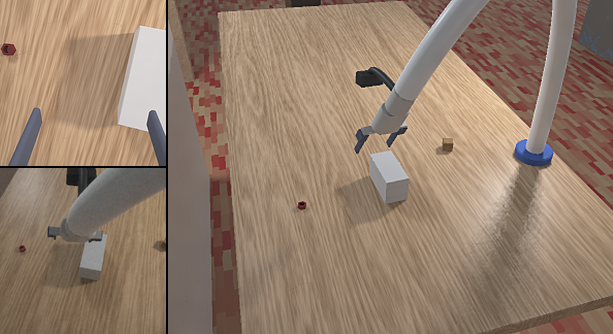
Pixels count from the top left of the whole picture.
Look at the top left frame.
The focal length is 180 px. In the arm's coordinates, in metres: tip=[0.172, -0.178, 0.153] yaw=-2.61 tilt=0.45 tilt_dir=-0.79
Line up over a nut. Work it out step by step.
Nut: pixel (5, 49)
Where the gripper would land: (106, 84)
Error right in the image ~ -0.144 m
Error up in the image ~ 0.043 m
Image right, in the arm's axes = (cos(yaw), sin(yaw)) = (cos(-2.61), sin(-2.61)) = (-0.862, -0.507)
Image up, in the arm's axes = (-sin(yaw), cos(yaw)) = (0.507, -0.862)
Move = error right * image right + error up * image up = -0.144 * (-0.862, -0.507) + 0.043 * (0.507, -0.862) = (0.146, 0.036) m
Target = tip + move = (0.172, -0.178) + (0.146, 0.036) = (0.318, -0.142) m
Length of the move = sqrt(0.146**2 + 0.036**2) = 0.150 m
Lined up to begin with (within 0.02 m)? 0.150 >= 0.02, so no
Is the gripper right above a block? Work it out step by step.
Block: pixel (152, 77)
Where the gripper would land: (106, 84)
Error right in the image ~ 0.049 m
Error up in the image ~ 0.018 m
Image right, in the arm's axes = (cos(yaw), sin(yaw)) = (cos(-2.61), sin(-2.61)) = (-0.862, -0.507)
Image up, in the arm's axes = (-sin(yaw), cos(yaw)) = (0.507, -0.862)
Move = error right * image right + error up * image up = 0.049 * (-0.862, -0.507) + 0.018 * (0.507, -0.862) = (-0.033, -0.040) m
Target = tip + move = (0.172, -0.178) + (-0.033, -0.040) = (0.139, -0.218) m
Length of the move = sqrt((-0.033)**2 + (-0.040)**2) = 0.052 m
Lined up (within 0.02 m)? 0.052 >= 0.02, so no
